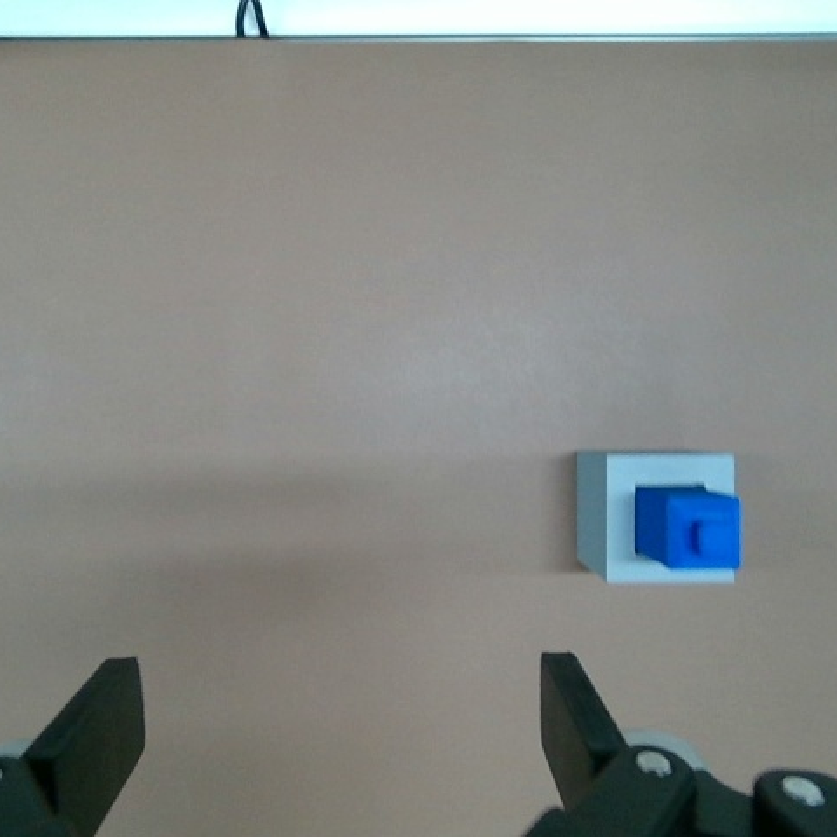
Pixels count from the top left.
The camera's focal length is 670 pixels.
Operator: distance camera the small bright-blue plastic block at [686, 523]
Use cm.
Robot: 41.8 cm
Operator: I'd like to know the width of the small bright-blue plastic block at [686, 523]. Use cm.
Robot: 6.7 cm
